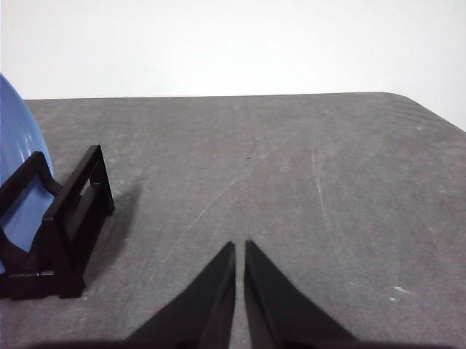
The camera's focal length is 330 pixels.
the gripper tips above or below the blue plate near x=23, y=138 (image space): below
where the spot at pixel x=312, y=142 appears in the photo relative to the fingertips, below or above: above
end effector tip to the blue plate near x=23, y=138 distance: 29 centimeters
